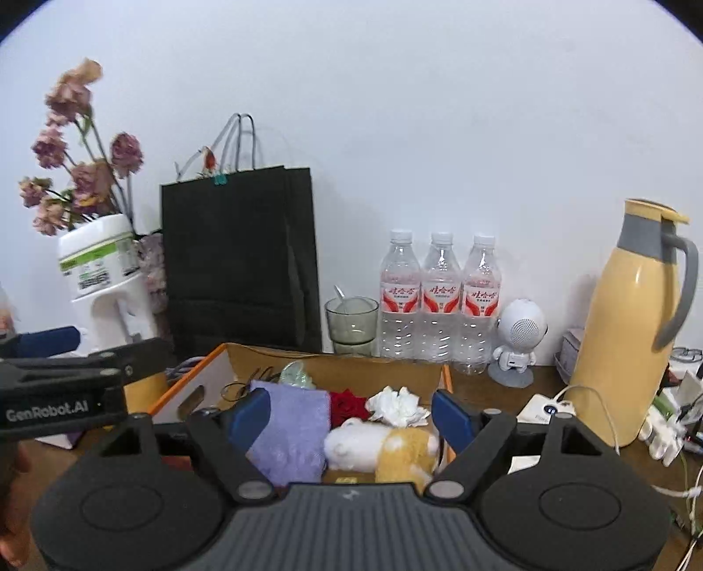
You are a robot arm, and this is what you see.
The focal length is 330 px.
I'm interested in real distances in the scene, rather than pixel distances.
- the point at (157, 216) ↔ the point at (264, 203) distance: 33.8 cm
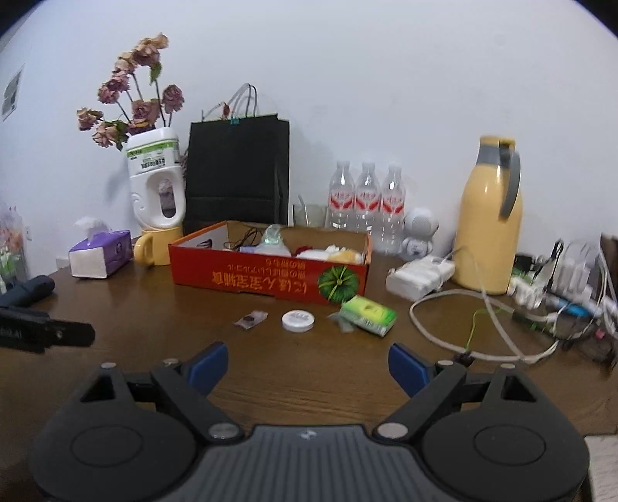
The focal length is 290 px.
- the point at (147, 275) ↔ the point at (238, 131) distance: 38.3 cm
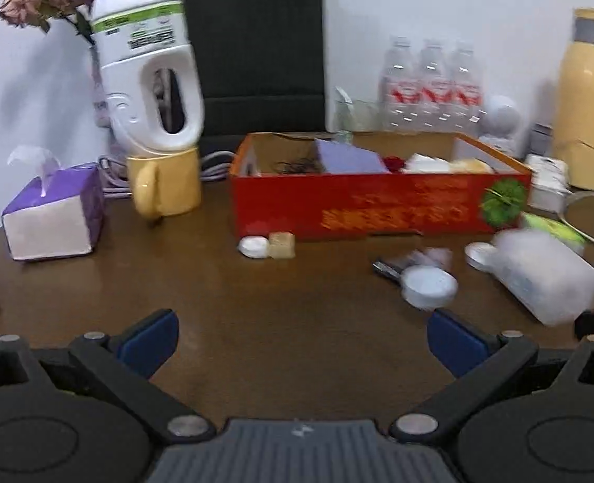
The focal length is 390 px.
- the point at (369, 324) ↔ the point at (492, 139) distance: 55.6 cm
